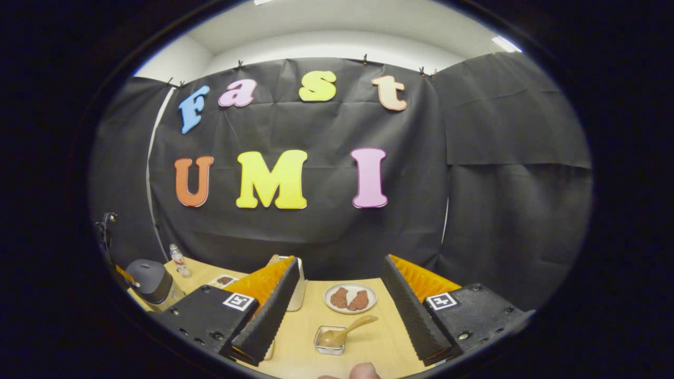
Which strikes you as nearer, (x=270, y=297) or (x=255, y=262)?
(x=270, y=297)

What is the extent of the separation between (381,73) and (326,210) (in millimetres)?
1033

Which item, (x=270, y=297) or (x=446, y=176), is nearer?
(x=270, y=297)

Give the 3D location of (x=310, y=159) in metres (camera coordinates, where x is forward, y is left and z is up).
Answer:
(0.834, 0.132, 0.168)

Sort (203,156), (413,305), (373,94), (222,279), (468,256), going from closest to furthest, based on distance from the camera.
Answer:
(413,305)
(222,279)
(468,256)
(203,156)
(373,94)

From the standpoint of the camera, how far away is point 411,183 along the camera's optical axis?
0.866 m

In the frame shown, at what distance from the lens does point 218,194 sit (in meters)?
0.740

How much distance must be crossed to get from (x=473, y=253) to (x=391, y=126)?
89.5 centimetres

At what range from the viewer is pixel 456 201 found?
785mm

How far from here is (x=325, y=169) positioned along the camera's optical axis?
83.8cm

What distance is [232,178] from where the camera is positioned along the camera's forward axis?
76.2 centimetres

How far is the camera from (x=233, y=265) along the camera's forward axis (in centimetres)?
74.5

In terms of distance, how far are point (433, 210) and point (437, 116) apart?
0.678 m

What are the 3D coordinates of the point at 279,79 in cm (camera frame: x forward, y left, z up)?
(75.9, 34.0, 73.8)

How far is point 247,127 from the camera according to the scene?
0.760 m

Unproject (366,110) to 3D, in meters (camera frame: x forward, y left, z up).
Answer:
(0.830, -0.158, 0.492)

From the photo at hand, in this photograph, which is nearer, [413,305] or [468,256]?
[413,305]

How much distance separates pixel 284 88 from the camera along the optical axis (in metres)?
0.774

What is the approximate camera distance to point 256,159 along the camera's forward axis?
0.789 metres

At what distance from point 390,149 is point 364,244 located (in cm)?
57.8

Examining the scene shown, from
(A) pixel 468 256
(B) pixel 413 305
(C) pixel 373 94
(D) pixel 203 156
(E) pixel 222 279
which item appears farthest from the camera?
(C) pixel 373 94

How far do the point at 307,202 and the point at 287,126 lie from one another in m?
0.458

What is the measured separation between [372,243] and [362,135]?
0.649m
